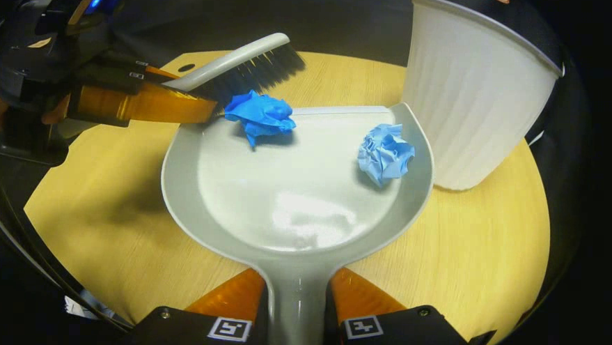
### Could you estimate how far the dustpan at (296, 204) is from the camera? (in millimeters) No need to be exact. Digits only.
167

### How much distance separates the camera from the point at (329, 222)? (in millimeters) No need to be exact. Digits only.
156

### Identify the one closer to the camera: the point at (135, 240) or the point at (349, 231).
point at (349, 231)

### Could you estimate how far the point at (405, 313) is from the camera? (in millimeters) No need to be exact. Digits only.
69

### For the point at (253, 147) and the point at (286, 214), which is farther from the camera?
point at (253, 147)

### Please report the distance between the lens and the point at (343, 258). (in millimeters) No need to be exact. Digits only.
125

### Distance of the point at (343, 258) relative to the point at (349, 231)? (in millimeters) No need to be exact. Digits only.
29

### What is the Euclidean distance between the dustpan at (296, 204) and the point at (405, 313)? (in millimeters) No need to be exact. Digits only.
115

